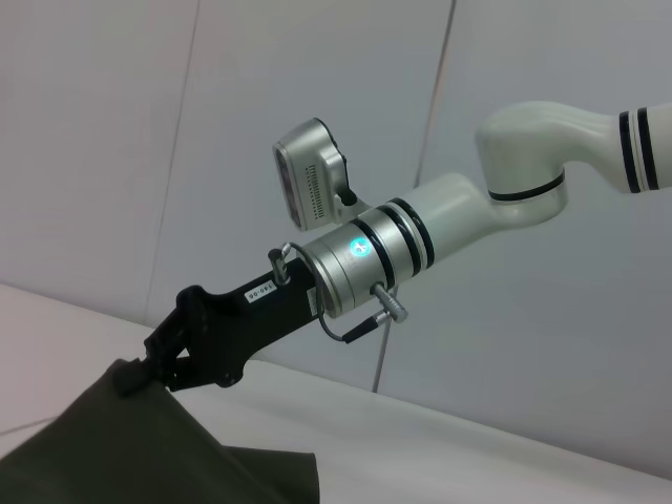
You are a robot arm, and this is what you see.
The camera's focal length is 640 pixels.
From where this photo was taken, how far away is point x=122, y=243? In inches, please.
37.0 in

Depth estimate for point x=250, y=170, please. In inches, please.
34.2 in

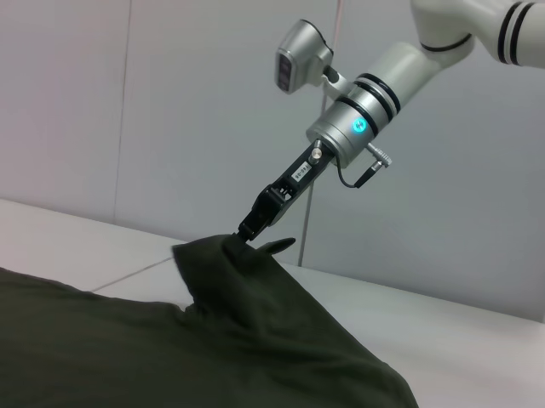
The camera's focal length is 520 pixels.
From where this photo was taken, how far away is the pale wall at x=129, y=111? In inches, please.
35.9 in

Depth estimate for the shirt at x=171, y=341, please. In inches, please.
20.2 in

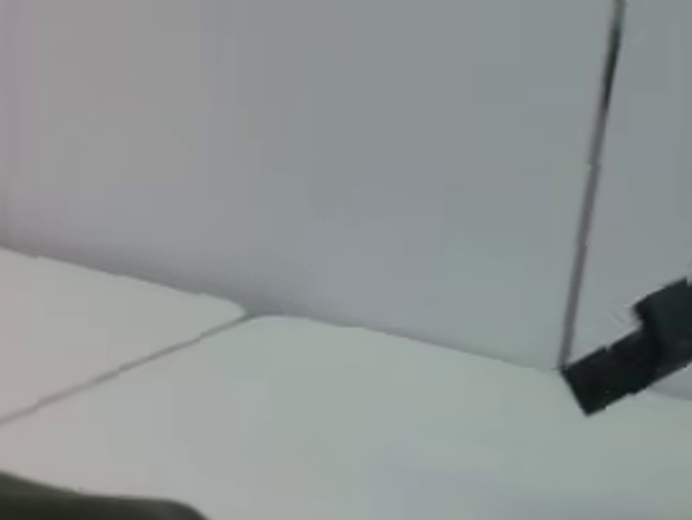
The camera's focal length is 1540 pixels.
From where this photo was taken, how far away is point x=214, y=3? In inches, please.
34.8 in

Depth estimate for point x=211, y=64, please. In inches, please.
35.1 in

